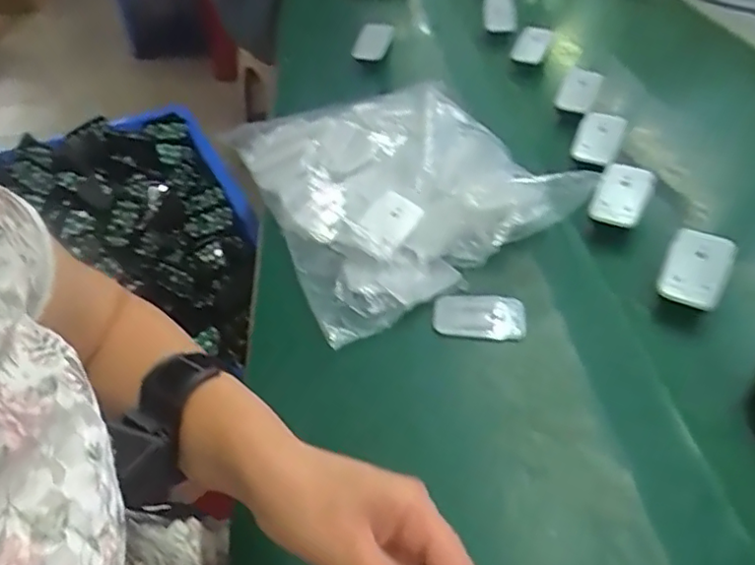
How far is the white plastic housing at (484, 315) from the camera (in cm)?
48.1
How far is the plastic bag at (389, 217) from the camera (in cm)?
59.2
